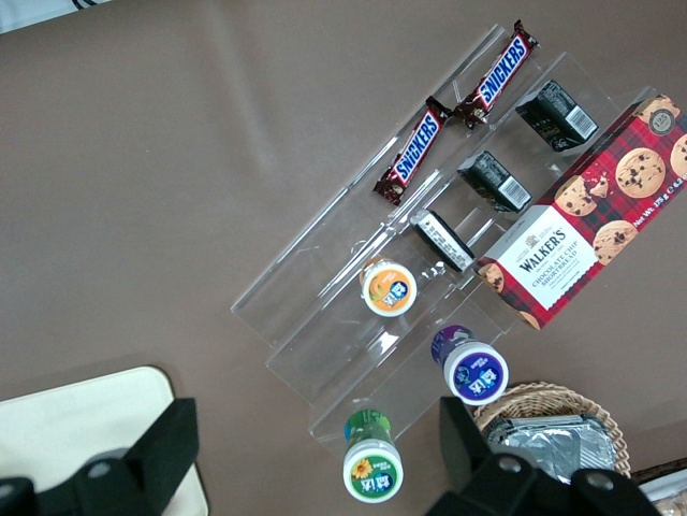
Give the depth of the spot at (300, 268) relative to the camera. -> 22 inches
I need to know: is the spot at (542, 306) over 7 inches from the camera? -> yes
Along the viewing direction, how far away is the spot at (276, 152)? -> 22 inches
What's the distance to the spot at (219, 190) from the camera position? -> 22 inches
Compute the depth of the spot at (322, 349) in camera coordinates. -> 23 inches
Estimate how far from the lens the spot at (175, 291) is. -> 22 inches
